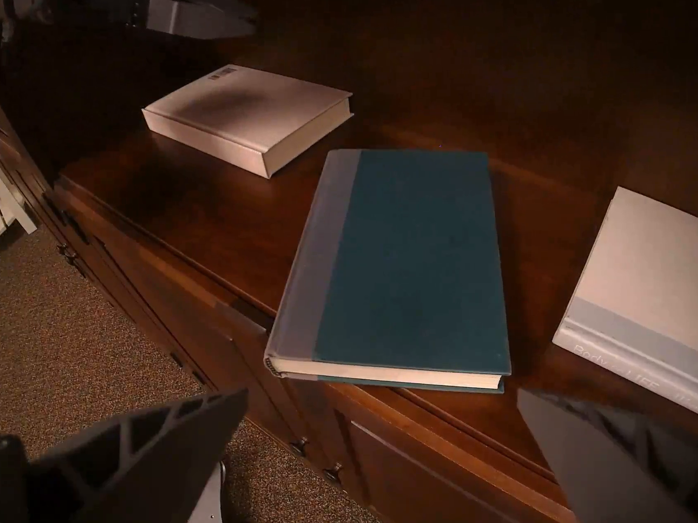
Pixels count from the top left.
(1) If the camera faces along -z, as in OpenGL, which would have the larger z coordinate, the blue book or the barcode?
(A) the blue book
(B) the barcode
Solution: (A) the blue book
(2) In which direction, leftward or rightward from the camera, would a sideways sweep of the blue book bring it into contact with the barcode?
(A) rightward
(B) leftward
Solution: (B) leftward
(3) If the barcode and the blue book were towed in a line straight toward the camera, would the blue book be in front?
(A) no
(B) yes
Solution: (B) yes
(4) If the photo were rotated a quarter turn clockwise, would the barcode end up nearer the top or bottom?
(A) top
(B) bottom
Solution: (A) top
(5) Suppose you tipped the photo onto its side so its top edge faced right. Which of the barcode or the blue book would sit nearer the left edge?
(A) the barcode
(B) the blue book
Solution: (B) the blue book
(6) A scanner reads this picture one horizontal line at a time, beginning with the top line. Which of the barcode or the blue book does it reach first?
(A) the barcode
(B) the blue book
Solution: (A) the barcode
